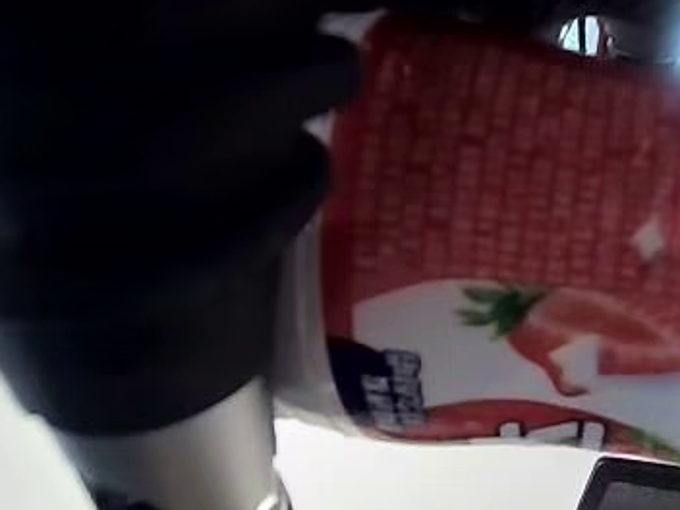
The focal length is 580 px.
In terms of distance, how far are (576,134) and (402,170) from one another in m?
0.02

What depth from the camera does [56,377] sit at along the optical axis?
0.218ft

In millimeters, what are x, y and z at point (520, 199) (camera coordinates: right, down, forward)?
(22, -7, 69)

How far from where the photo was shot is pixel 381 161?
7.2 cm

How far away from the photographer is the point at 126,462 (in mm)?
74

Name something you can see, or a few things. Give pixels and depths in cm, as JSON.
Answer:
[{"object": "red gum container", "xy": [651, 261], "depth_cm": 6.5}]

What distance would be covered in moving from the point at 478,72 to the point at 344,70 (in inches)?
0.72

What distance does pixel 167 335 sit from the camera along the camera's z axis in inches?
2.57

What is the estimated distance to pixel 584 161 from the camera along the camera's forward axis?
68 millimetres

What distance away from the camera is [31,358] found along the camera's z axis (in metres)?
0.07

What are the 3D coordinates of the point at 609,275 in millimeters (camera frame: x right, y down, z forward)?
(33, 2, 67)

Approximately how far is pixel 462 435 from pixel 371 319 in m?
0.02

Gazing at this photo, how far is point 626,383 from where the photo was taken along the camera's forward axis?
0.07 m

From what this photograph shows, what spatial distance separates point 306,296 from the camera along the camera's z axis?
0.08m

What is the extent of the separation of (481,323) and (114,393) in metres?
0.04
